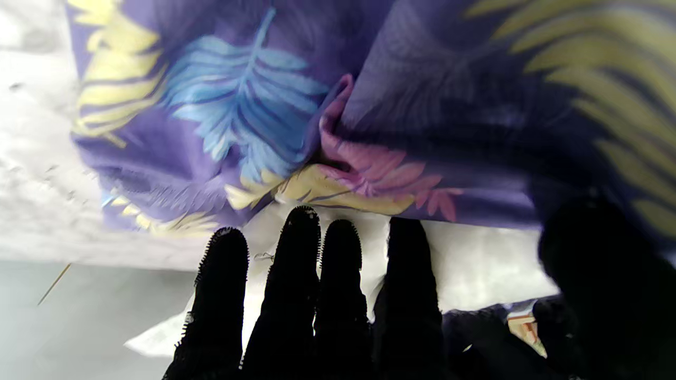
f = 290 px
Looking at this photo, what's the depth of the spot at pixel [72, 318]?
50.0 centimeters
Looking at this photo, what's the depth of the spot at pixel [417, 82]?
6.8 centimeters
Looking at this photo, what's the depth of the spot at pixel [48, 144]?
15.0 centimeters
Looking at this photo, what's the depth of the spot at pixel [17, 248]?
34.2 centimeters
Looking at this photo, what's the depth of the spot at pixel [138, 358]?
53.2 centimeters
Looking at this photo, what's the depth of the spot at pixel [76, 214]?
24.7 centimeters
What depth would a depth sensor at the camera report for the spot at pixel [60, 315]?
49.2 centimeters
